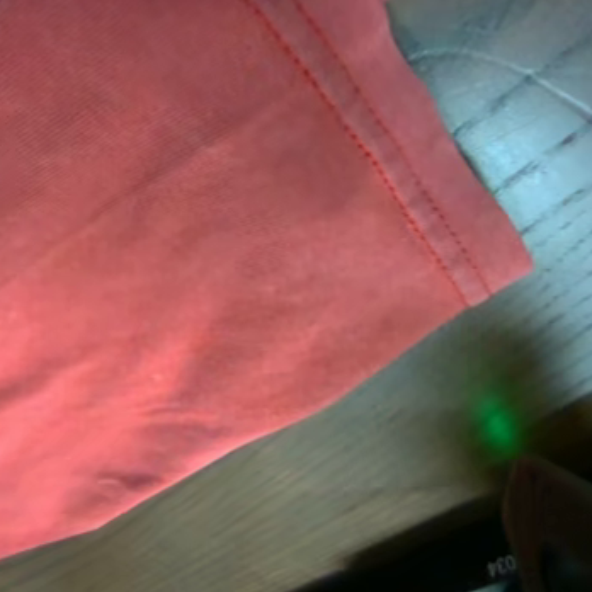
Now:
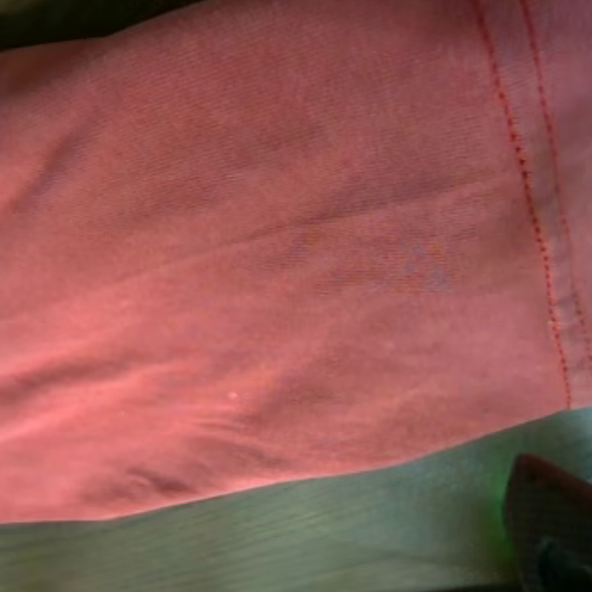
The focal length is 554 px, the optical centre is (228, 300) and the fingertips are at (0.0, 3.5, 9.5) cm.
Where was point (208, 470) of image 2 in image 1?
[165, 456]
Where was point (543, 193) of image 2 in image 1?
[341, 97]
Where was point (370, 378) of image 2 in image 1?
[268, 326]
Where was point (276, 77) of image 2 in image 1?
[40, 53]
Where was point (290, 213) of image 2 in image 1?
[116, 184]
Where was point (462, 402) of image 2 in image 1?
[365, 326]
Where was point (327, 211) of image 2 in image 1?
[150, 172]
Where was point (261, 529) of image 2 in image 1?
[246, 500]
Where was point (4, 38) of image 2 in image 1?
out of view
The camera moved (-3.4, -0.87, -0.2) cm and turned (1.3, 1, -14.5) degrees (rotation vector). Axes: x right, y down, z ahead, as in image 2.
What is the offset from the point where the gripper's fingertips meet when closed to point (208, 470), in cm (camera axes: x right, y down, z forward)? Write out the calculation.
Same point in image 1: (165, 456)
Lens distortion: small
With the camera's turn undone = (165, 456) rotated by (-1.3, -1, 14.5) degrees = (116, 448)
Disparity in x = 116 - 208 = -92 px
Pixels from centre = 116 - 228 = -112 px
Depth = (focal length * move right - pixels from centre * move ahead) / disparity = (554 * (-3.4) - (-112) * (-0.2)) / (-92) = (-1883.6 - 22.4) / (-92) = -1906 / (-92) = 20.7 cm
Right of the camera = (x - centre x) * depth / focal length = (208 - 228) * 20.7 / 554 = -0.7 cm
Down from the camera = (y - centre y) * depth / focal length = (470 - 300) * 20.7 / 554 = 6.4 cm
From the fingertips = (right, down, depth) - fingertips = (-0.7, 6.4, 20.7) - (0.0, 3.5, 9.5) = (-0.7, 2.9, 11.2) cm
If I closed now, would that point be between the fingertips? no
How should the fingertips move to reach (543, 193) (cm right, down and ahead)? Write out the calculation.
Same point in image 1: (341, 97)
Lens distortion: small
With the camera's turn undone = (341, 97) rotated by (-1.3, -1, 14.5) degrees = (375, 145)
Disparity in x = 375 - 543 = -168 px
Pixels from centre = 375 - 228 = 147 px
Depth = (focal length * move right - pixels from centre * move ahead) / disparity = (554 * (-3.4) - 147 * (-0.2)) / (-168) = (-1883.6 - (-29.4)) / (-168) = -1854.2 / (-168) = 11.0 cm
Right of the camera = (x - centre x) * depth / focal length = (543 - 228) * 11.0 / 554 = 6.3 cm
Down from the camera = (y - centre y) * depth / focal length = (193 - 300) * 11.0 / 554 = -2.1 cm
From the fingertips = (right, down, depth) - fingertips = (6.3, -2.1, 11.0) - (0.0, 3.5, 9.5) = (6.3, -5.6, 1.5) cm
If I closed now, would that point be between the fingertips? no
